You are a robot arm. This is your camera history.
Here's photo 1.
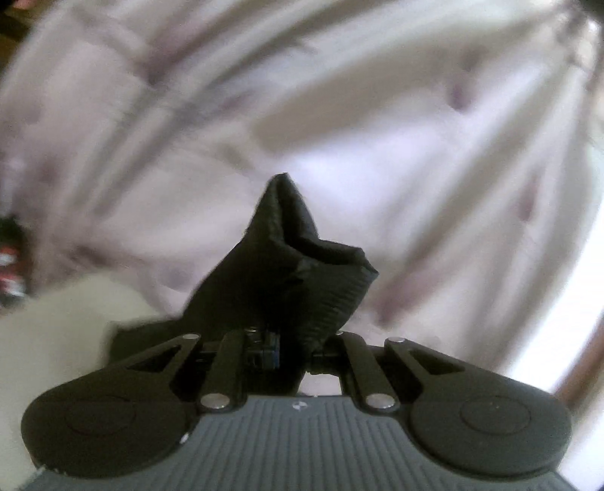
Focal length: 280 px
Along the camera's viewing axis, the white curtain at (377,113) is 45 cm out.
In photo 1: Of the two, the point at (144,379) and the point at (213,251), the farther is the point at (213,251).
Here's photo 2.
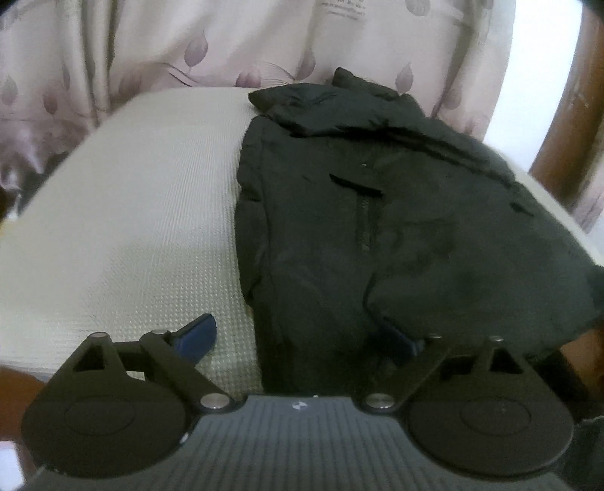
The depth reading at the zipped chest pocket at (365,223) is 23 cm.
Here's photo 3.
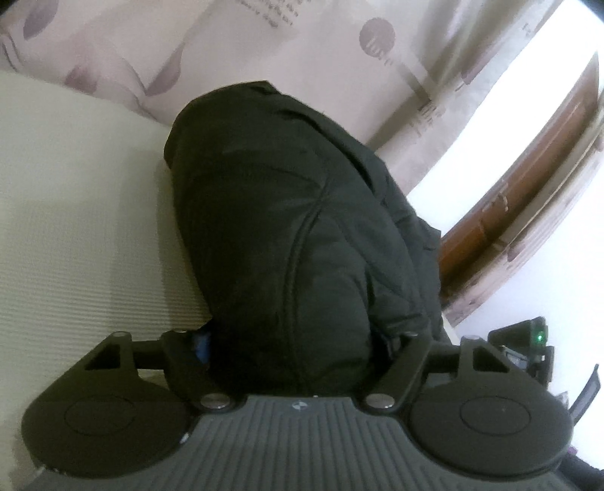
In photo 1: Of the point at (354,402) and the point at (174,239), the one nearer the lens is the point at (354,402).
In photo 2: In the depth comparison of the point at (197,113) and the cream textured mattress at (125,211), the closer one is the cream textured mattress at (125,211).
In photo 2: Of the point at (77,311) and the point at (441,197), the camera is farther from the point at (441,197).
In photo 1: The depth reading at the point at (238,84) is 37 cm.
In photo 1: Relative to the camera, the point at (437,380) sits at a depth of 6 cm.
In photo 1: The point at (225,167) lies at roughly 42 cm from the camera.
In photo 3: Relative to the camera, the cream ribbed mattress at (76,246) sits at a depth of 15 cm.
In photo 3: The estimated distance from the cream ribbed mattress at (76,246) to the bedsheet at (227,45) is 33 cm.
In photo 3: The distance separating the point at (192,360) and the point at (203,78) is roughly 40 cm.
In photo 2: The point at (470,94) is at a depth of 62 cm.
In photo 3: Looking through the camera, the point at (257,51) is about 34 cm away.
